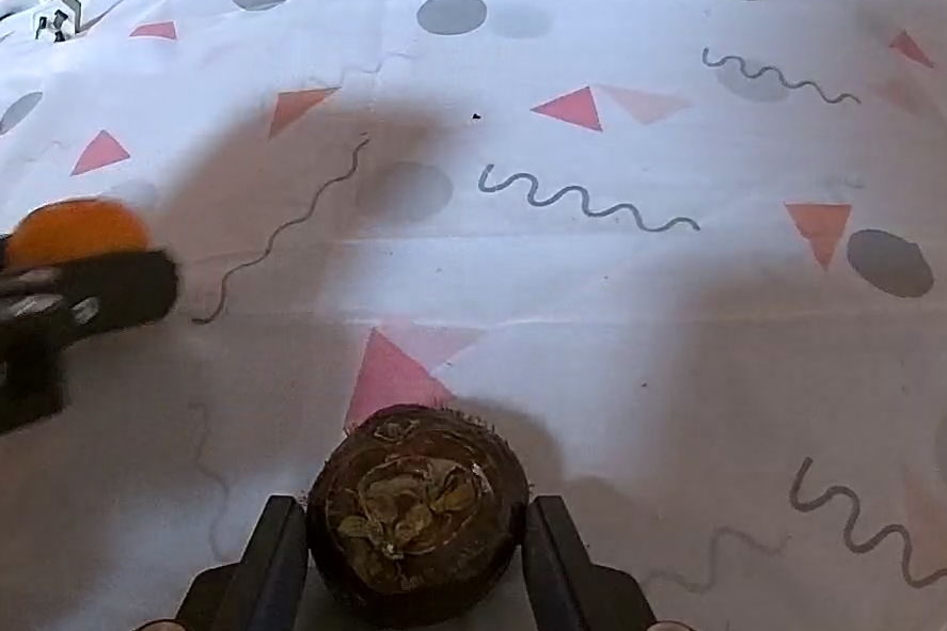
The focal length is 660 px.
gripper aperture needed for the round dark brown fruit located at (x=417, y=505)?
Somewhere near 0.040 meters.
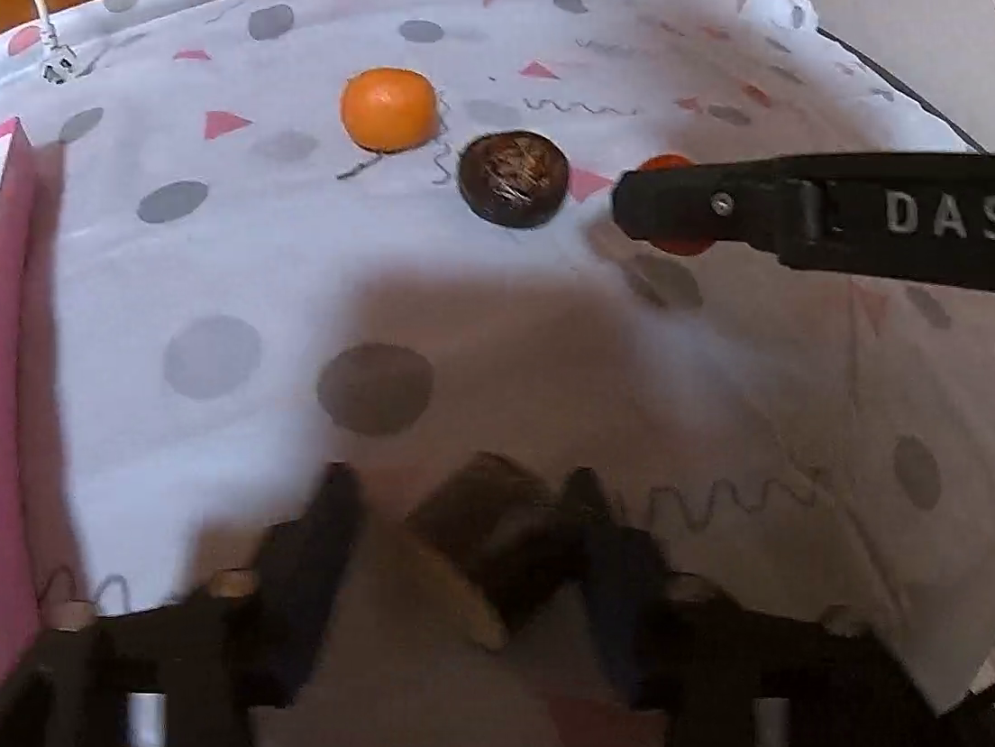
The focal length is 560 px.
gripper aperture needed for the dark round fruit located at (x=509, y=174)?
Somewhere near 0.039 meters.
